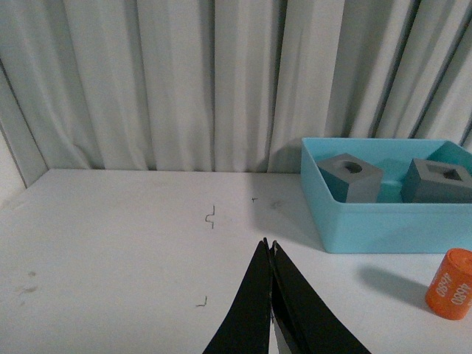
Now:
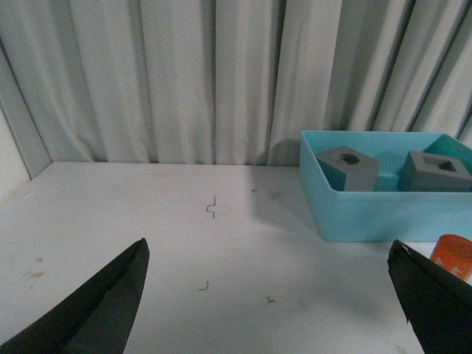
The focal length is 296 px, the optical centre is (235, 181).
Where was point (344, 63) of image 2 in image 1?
[346, 69]
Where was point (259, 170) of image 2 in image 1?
[260, 178]
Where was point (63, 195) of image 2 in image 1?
[59, 203]
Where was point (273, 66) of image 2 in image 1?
[273, 71]
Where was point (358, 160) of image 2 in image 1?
[360, 168]
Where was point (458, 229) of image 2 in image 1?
[465, 241]
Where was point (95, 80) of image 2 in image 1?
[91, 86]
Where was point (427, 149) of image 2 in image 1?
[431, 156]
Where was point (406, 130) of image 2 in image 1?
[410, 135]
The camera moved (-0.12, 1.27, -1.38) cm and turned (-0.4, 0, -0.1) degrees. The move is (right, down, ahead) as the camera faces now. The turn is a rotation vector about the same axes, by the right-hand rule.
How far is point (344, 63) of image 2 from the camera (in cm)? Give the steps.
Same point in image 1: (346, 69)
Lens distortion: small
Without the rotation = (346, 69) rotated by (0.4, 0, 0.1) degrees = (346, 67)
Disparity in y = 67 - 63 = 4 px, too small to triangulate
Estimated depth ≈ 56.6 cm
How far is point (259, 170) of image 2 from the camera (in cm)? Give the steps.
Same point in image 1: (260, 178)
Lens distortion: small
Without the rotation = (260, 178) rotated by (0.4, 0, 0.1) degrees = (260, 176)
Disparity in y = 176 - 170 = 6 px, too small to triangulate
Estimated depth ≈ 67.4 cm
